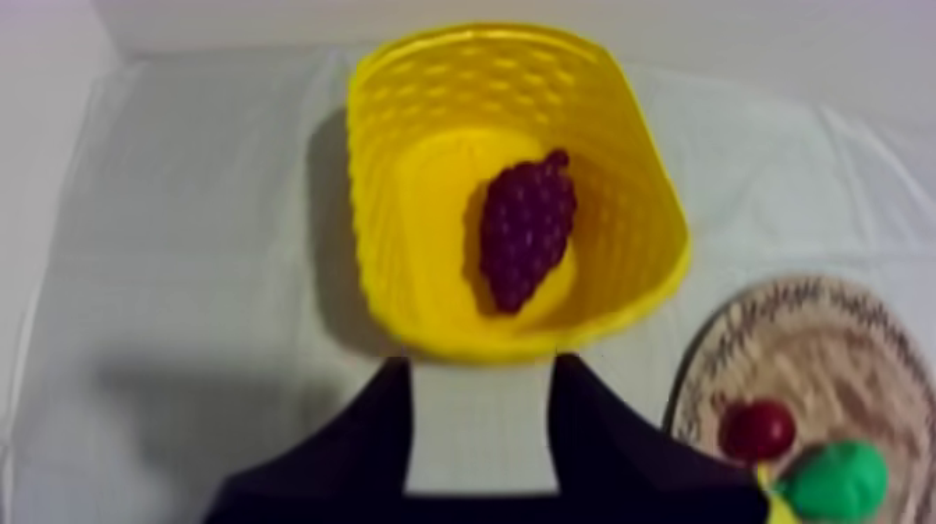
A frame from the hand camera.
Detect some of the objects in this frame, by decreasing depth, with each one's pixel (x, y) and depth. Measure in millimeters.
yellow plastic basket: [433, 116]; 422 mm
patterned round plate: [843, 364]; 391 mm
purple toy grapes: [529, 208]; 370 mm
red toy fruit: [763, 429]; 329 mm
green toy vegetable: [846, 481]; 298 mm

